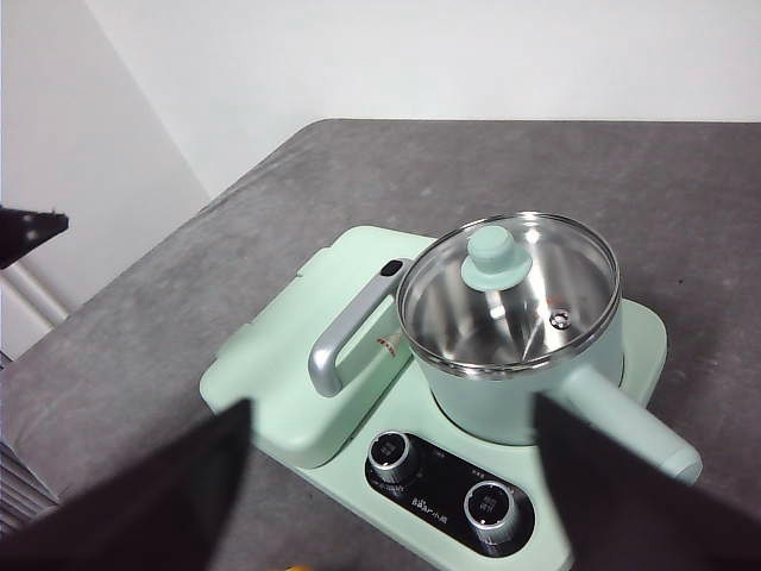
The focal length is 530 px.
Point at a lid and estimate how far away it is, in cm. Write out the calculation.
Pixel: (514, 292)
Edges: (398, 311), (618, 274)
Apparent size = sqrt((618 - 398)^2 + (311 - 274)^2) = 223 px
True size: about 15.4 cm
Depth = focal length * true size / apparent size = 530 * 15.4 / 223 = 36.6 cm
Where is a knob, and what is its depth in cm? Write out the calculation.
Pixel: (490, 506)
Edges: (470, 522), (515, 502)
Apparent size = sqrt((515 - 470)^2 + (522 - 502)^2) = 49 px
True size: about 3.1 cm
Depth = focal length * true size / apparent size = 530 * 3.1 / 49 = 33.5 cm
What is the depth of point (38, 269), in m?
1.387
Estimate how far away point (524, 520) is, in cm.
34.6
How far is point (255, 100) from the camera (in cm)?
122.8
